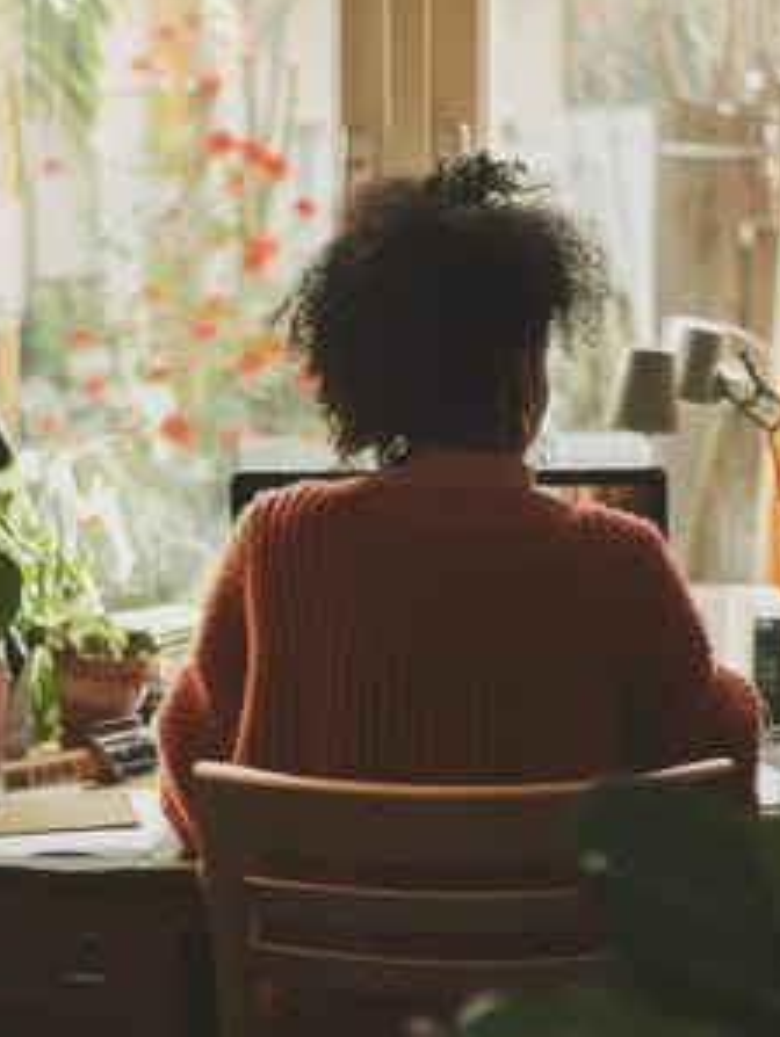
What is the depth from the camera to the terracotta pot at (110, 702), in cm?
279.9
